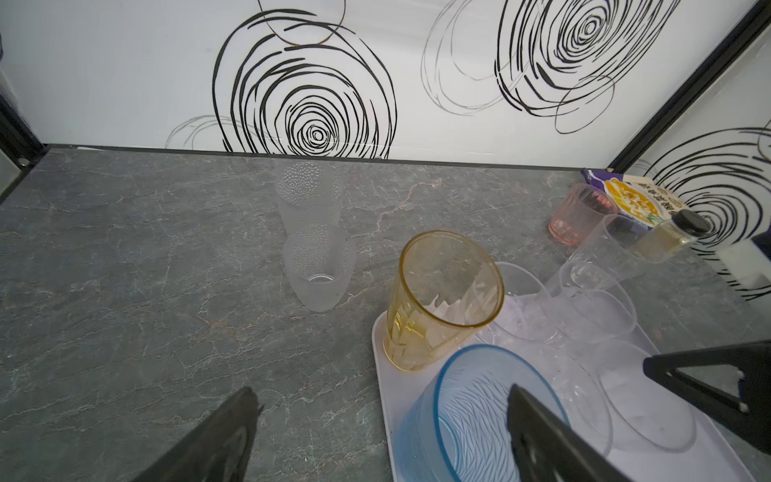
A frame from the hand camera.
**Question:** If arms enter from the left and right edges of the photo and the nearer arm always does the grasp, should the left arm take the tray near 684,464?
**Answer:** no

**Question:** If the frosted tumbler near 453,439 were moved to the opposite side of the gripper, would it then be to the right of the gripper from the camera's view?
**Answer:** no

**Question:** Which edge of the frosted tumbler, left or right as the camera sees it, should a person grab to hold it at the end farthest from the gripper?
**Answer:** right

